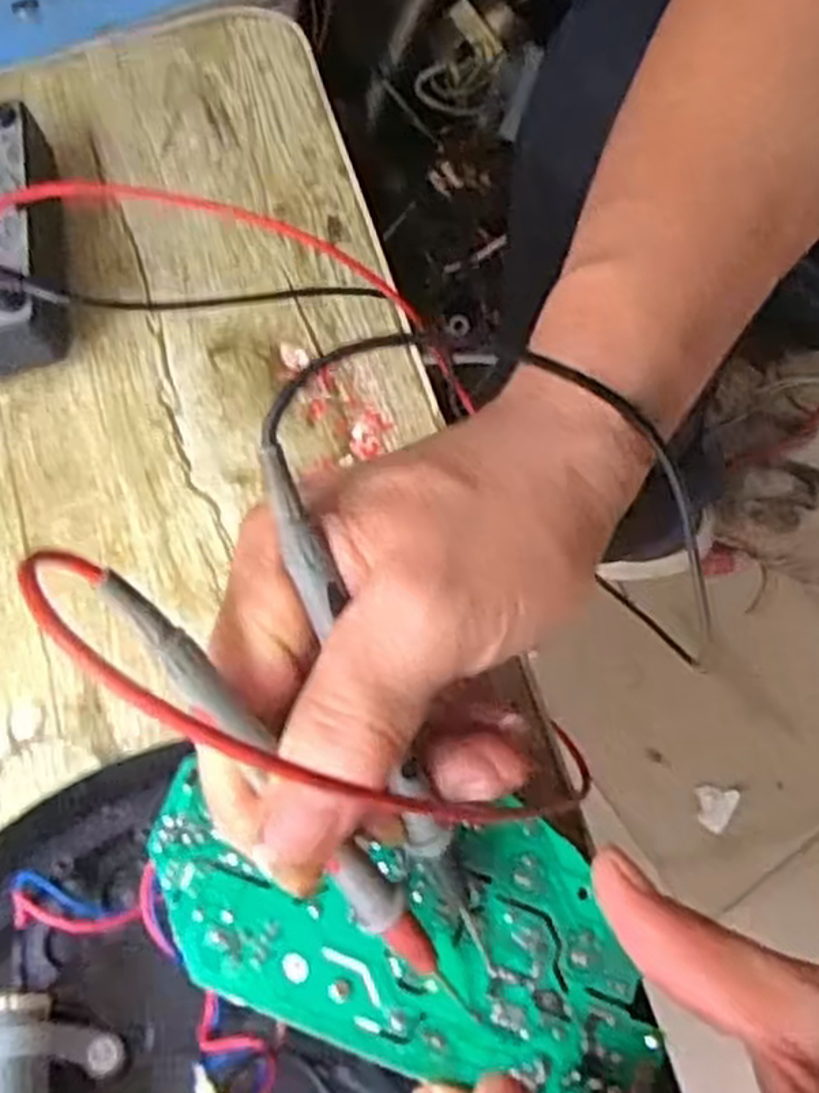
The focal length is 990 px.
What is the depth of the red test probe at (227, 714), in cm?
23.1
